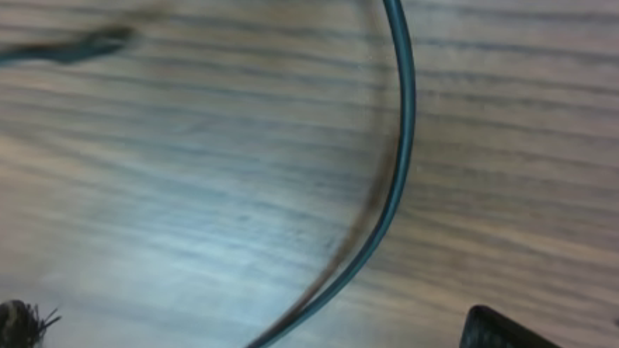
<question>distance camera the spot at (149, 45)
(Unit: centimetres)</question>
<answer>About 13.1 cm.</answer>
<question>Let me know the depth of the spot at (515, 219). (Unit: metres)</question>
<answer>Approximately 0.164 m.</answer>
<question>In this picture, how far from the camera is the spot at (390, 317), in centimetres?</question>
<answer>Roughly 18.4 cm from the viewpoint.</answer>
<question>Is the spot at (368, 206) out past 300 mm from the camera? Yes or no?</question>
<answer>no</answer>
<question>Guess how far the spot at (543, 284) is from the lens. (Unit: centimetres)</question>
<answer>The depth is 17.8 cm.</answer>
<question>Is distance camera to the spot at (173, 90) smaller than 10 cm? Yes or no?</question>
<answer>no</answer>
